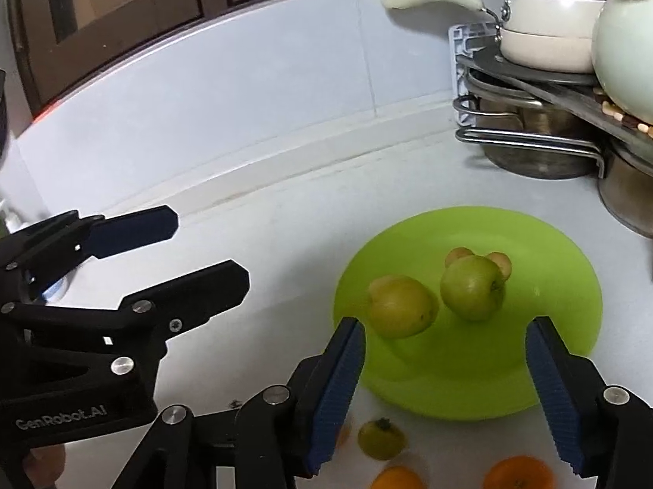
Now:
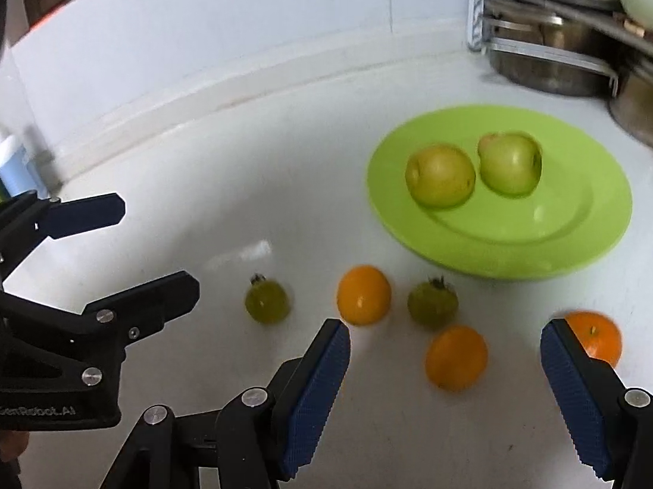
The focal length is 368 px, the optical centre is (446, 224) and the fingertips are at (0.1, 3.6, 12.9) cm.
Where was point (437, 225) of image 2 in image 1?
[395, 357]
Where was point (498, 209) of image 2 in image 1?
[460, 335]
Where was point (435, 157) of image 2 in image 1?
[388, 294]
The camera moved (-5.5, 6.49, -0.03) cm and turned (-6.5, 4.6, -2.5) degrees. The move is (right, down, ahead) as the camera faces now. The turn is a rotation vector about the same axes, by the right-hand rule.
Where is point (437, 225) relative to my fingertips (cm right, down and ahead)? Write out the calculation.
Same point in image 1: (395, 357)
Lens distortion: too large to triangulate
Depth ≈ 25.9 cm
Right of the camera = (x - centre x) * depth / focal length = (437 - 446) * 25.9 / 368 = -0.6 cm
Down from the camera = (y - centre y) * depth / focal length = (225 - 224) * 25.9 / 368 = 0.1 cm
From the fingertips = (right, down, depth) - fingertips = (-0.6, 0.1, 25.9) - (0.1, 3.6, 12.9) = (-0.7, -3.5, 13.0) cm
Would closing now pinch that exact spot? no
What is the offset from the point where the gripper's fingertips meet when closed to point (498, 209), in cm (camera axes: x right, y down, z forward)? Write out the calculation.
Same point in image 1: (460, 335)
Lens distortion: small
Without the rotation = (460, 335) rotated by (6.5, -4.6, 2.5) degrees = (427, 291)
Shift in y = 291 - 209 = 82 px
Pixels from centre = 291 - 224 = 67 px
Depth = (focal length * move down - pixels from centre * move ahead) / shift = (368 * 6.49 - 67 * (-0.03)) / 82 = (2388.32 - (-2.01)) / 82 = 2390.33 / 82 = 29.2 cm
Right of the camera = (x - centre x) * depth / focal length = (498 - 446) * 29.2 / 368 = 4.1 cm
Down from the camera = (y - centre y) * depth / focal length = (209 - 224) * 29.2 / 368 = -1.2 cm
From the fingertips = (right, down, depth) - fingertips = (4.1, -1.2, 29.2) - (0.1, 3.6, 12.9) = (4.0, -4.8, 16.3) cm
Would closing now pinch that exact spot? no
